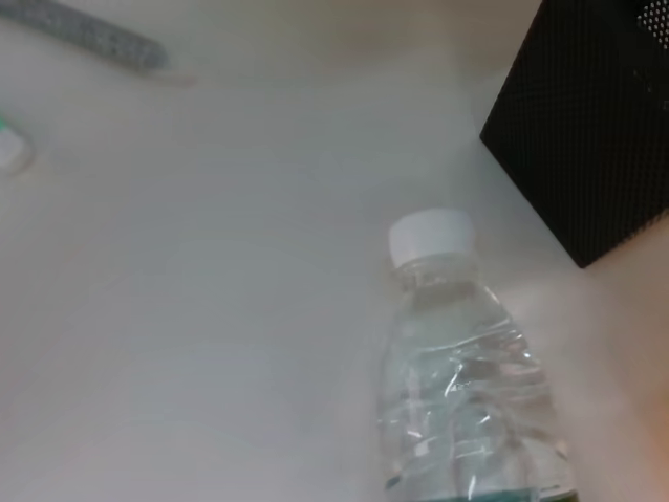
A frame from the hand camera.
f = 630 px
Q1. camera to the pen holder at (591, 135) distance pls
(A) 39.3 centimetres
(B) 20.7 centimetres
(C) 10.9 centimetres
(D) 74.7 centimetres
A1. B

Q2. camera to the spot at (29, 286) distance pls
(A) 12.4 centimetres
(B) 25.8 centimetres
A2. B

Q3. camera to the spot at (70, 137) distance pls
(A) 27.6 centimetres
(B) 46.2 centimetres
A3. A

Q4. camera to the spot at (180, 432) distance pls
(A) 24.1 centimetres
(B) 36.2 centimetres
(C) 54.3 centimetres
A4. A

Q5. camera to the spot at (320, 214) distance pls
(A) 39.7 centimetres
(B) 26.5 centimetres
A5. B

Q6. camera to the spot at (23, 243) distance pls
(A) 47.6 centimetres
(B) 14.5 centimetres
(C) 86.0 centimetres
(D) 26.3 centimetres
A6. D

